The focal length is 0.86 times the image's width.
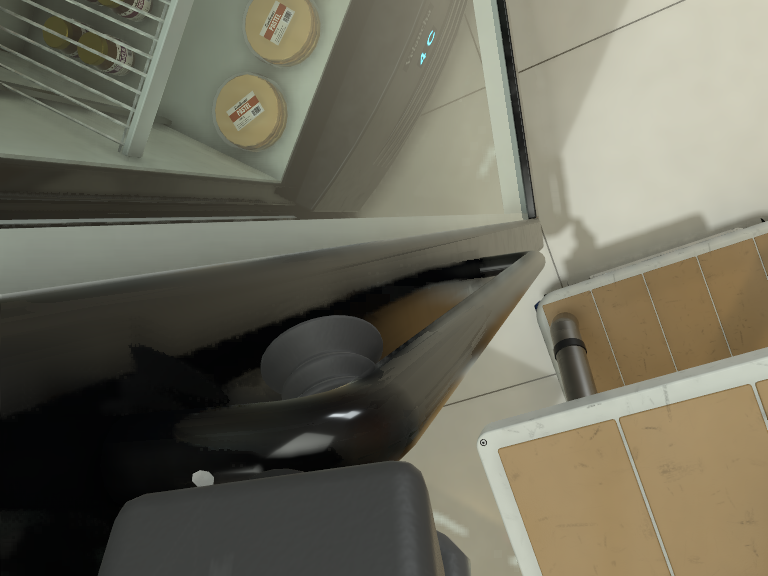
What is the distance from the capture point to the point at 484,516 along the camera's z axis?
4.942ft

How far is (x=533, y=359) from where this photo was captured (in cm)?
143.5

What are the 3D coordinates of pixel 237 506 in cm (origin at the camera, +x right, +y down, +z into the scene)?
(-1.4, 2.1, 6.4)

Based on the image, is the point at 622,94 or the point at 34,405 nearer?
the point at 34,405

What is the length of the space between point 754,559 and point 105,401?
47.8 centimetres

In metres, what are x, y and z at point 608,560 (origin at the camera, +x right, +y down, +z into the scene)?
(0.159, 0.194, 0.470)

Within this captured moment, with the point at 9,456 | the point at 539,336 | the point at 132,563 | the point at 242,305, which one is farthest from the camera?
the point at 539,336

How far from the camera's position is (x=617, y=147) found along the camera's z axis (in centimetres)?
133.9

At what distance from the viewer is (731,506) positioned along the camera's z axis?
0.44 m

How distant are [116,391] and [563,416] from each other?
413 mm

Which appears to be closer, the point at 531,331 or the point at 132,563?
the point at 132,563

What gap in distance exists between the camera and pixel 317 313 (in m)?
0.17

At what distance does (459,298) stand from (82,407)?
27.9cm

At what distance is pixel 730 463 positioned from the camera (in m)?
0.44

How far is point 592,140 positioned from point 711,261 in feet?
1.13

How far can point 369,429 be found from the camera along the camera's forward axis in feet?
0.30

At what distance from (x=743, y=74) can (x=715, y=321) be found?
0.48 m

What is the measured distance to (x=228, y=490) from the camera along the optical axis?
0.215 feet

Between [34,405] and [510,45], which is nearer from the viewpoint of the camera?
[34,405]

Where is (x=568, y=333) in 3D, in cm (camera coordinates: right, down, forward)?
(32.8, 8.1, 117.7)

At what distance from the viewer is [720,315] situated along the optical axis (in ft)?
3.90

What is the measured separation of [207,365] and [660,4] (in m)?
1.42

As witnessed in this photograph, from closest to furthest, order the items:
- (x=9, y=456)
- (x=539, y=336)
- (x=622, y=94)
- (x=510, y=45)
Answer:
(x=9, y=456), (x=510, y=45), (x=622, y=94), (x=539, y=336)
